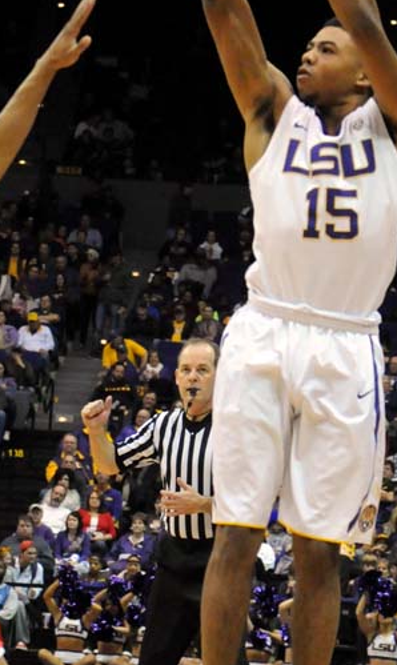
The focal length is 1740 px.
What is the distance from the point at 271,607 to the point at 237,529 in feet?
31.7

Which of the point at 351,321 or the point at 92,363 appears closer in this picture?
the point at 351,321

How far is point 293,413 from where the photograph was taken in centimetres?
525

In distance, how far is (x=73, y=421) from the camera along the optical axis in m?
21.5

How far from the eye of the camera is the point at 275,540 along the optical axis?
15.8 metres

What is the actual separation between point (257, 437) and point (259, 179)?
2.64ft

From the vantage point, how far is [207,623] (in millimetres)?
5280

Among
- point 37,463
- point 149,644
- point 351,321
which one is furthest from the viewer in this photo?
point 37,463

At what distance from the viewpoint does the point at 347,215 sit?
519 centimetres

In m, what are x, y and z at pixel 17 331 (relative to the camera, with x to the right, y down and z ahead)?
(-2.30, -0.02, 22.14)

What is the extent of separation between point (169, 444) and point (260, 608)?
21.9 feet

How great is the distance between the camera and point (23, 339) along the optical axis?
2204 cm

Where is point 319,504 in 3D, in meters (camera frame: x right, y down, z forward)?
(0.36, 0.51, 5.19)

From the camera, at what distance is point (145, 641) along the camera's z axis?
325 inches

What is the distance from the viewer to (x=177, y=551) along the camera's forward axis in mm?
8126

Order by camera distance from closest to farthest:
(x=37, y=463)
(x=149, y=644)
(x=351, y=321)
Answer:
(x=351, y=321) < (x=149, y=644) < (x=37, y=463)

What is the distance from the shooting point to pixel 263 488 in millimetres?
5179

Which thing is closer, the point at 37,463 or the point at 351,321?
the point at 351,321

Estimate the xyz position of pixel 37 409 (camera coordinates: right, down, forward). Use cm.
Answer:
(-194, 93, 2107)

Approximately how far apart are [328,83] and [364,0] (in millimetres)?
321

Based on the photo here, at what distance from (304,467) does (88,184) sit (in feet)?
76.4

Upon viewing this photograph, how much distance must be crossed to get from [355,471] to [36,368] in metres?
16.1
